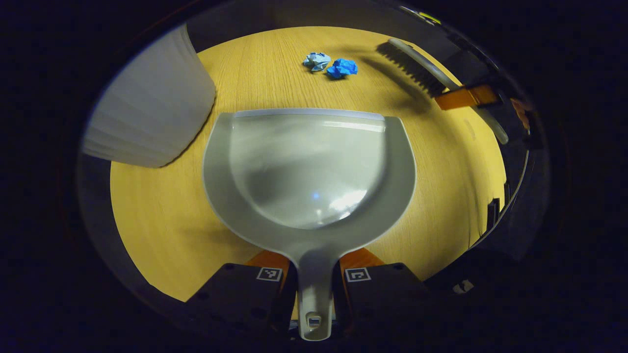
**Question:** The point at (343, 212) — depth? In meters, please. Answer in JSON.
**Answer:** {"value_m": 0.151}

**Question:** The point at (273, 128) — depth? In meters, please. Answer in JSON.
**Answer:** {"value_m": 0.156}

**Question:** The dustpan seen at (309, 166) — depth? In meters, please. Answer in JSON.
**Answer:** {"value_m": 0.158}

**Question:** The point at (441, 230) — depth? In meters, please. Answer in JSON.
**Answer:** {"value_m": 0.176}

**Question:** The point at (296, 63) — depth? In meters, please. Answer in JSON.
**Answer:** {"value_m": 0.191}

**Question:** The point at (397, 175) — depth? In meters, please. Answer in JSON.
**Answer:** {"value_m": 0.144}

